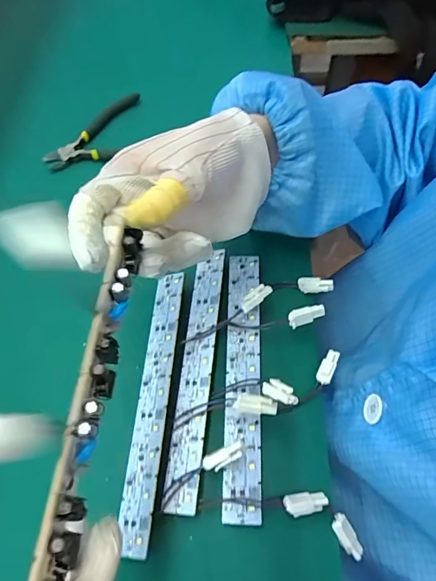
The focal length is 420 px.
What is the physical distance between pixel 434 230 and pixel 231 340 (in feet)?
0.560

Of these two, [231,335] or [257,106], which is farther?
[231,335]

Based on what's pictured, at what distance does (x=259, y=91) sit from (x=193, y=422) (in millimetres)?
229

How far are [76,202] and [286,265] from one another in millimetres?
207

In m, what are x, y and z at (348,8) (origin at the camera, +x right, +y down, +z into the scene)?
(0.153, -0.331, 0.489)

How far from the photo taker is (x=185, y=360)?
31.4cm

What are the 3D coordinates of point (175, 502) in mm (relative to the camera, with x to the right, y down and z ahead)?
(-27, 132, 268)

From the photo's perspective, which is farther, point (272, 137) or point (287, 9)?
point (287, 9)

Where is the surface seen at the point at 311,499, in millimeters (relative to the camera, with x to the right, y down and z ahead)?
(58, 130, 268)

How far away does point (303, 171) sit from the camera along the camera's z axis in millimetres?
282

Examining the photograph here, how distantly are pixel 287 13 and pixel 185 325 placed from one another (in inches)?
16.70

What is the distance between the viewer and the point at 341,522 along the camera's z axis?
0.888ft

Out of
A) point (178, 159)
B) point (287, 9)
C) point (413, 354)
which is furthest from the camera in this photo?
point (287, 9)

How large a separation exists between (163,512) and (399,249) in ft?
0.860

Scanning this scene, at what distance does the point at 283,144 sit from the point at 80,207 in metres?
0.135

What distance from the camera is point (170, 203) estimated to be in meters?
0.222

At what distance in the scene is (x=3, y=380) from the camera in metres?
0.354

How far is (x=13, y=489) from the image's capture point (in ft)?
1.098

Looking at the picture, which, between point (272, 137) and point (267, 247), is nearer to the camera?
point (272, 137)

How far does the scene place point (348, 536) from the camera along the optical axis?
269mm

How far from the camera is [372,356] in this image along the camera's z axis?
345 millimetres

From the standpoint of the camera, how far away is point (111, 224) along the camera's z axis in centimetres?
25.2

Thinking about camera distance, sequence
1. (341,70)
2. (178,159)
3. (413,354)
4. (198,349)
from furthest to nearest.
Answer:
(341,70)
(198,349)
(413,354)
(178,159)
